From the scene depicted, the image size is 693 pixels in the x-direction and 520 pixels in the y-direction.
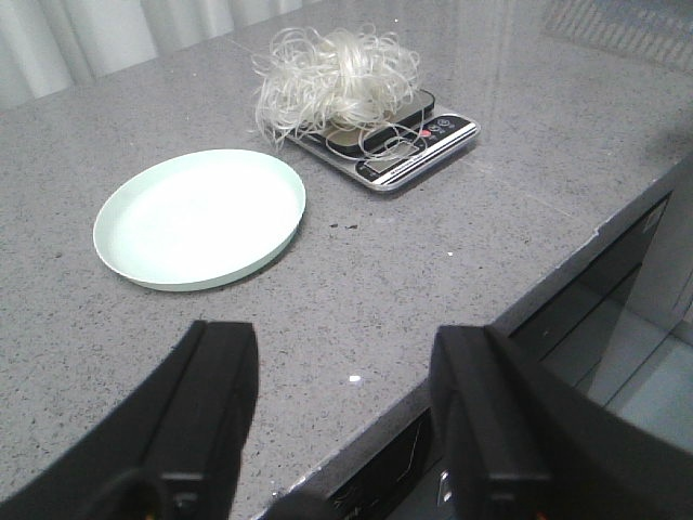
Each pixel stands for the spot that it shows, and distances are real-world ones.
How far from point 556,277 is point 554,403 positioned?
367 millimetres

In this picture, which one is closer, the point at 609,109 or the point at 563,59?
the point at 609,109

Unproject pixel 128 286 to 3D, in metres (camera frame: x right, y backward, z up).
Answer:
(-0.178, -0.433, -0.041)

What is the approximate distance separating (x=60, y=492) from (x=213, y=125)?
1.938 ft

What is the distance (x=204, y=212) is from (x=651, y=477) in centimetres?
46.1

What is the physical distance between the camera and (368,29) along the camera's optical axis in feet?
2.63

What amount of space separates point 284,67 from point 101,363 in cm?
30.5

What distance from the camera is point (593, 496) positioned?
0.07m

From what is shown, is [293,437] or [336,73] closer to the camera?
[293,437]

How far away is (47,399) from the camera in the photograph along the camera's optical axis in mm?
361

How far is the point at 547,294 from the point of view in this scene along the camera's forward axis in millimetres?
427

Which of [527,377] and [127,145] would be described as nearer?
[527,377]

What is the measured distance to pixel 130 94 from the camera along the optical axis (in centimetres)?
69.8

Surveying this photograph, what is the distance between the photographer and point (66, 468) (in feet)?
0.23

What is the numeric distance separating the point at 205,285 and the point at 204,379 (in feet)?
1.08

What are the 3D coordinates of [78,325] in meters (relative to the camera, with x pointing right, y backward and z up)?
(-0.204, -0.406, -0.068)

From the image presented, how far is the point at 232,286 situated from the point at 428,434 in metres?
0.19

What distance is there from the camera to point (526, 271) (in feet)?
1.36

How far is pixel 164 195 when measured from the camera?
0.51 metres

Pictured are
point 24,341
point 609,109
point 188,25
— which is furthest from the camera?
point 188,25

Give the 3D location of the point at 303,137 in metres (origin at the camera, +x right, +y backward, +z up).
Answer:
(-0.045, -0.544, 0.101)

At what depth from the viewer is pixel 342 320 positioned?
15.42 inches

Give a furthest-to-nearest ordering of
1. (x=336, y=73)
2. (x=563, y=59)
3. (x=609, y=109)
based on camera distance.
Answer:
1. (x=563, y=59)
2. (x=609, y=109)
3. (x=336, y=73)
